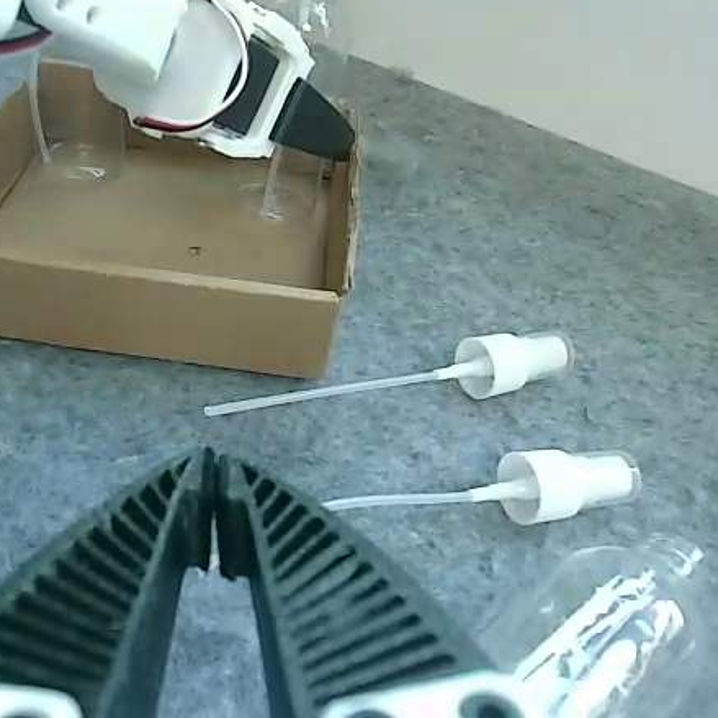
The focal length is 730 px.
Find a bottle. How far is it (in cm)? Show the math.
Position in the image: (604, 643)
Opposite edges: (491, 627), (697, 627)
Size in the image = 697 - 491 = 206 px
Physical size: about 6.2 cm
Depth = focal length * physical size / size in the image = 730 * 6.2 / 206 = 22.0 cm
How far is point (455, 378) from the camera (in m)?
0.28
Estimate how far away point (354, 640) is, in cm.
8.4
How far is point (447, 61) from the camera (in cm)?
45.9
